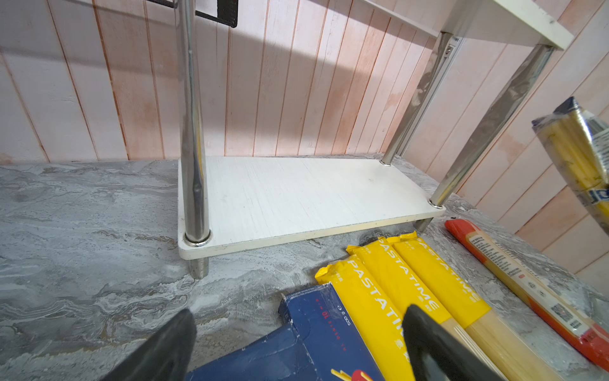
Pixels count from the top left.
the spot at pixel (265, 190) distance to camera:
13.3 inches.
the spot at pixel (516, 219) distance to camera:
23.0 inches.
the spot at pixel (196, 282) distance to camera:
10.6 inches.
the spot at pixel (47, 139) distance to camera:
14.6 inches.
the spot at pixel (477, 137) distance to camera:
12.4 inches.
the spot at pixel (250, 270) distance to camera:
11.8 inches.
